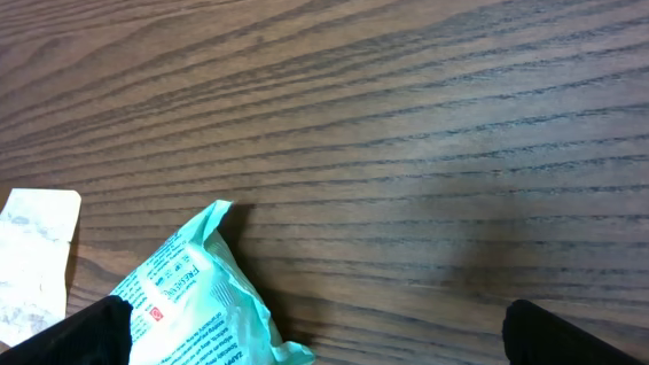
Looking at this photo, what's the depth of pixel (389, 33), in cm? 15
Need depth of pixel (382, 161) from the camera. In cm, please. 14
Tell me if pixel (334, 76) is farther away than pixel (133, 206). no
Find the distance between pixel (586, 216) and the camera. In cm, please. 12
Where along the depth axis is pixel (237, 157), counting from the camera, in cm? 17
